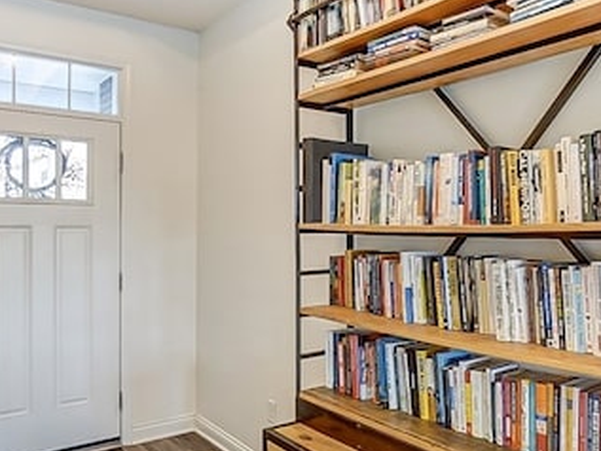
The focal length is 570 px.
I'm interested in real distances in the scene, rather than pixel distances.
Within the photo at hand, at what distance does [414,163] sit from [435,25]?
0.45 m

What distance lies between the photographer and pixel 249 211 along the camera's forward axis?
3178 mm

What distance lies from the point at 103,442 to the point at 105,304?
0.83 meters

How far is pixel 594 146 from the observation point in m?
1.41

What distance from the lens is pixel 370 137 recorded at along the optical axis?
241 cm

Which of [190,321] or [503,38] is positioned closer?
[503,38]

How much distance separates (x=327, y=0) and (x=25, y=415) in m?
2.69

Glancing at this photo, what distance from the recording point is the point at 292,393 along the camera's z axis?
279 cm

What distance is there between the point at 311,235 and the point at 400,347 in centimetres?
92

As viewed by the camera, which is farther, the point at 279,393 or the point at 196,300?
the point at 196,300

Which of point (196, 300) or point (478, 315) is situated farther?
point (196, 300)

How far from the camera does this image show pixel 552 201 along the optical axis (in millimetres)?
1508

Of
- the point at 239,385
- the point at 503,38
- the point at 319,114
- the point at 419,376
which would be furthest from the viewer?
the point at 239,385

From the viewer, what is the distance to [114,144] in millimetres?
3465

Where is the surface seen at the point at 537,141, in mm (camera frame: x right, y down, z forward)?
(725, -254, 1752)

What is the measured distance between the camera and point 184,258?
12.2 feet

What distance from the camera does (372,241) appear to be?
2.37 m

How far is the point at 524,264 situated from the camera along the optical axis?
62.7 inches

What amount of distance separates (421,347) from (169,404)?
2.22 meters

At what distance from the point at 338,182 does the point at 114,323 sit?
194 cm

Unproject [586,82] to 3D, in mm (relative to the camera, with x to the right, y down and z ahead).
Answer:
(821, -406, 1648)

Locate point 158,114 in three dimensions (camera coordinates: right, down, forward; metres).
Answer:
(-0.88, -0.68, 3.63)

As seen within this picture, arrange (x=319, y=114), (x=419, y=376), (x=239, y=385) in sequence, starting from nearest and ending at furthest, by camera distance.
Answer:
(x=419, y=376) → (x=319, y=114) → (x=239, y=385)
